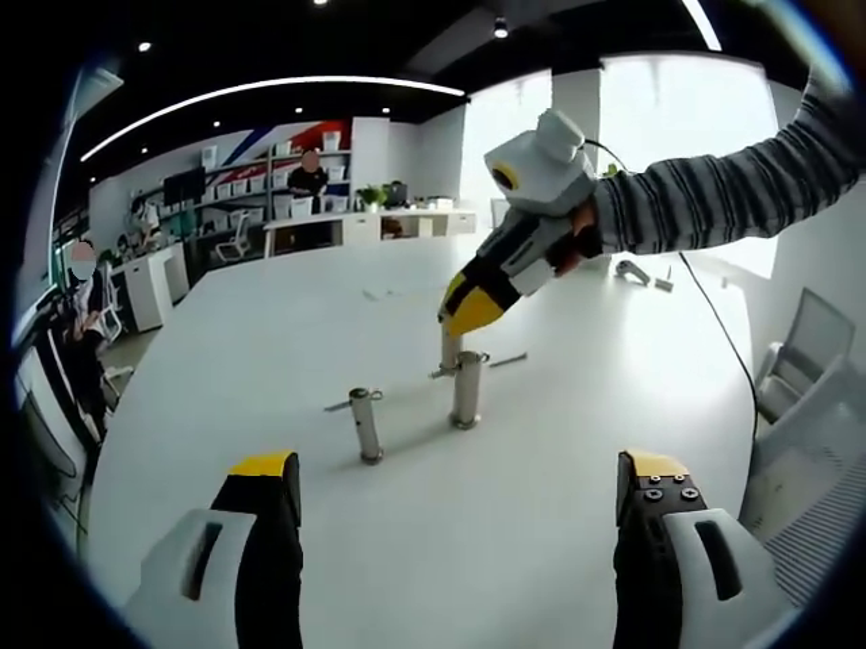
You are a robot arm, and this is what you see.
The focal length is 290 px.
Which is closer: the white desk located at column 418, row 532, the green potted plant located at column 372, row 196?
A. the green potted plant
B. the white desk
B.
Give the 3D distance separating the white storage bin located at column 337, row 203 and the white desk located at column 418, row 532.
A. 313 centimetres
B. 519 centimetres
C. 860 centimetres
B.
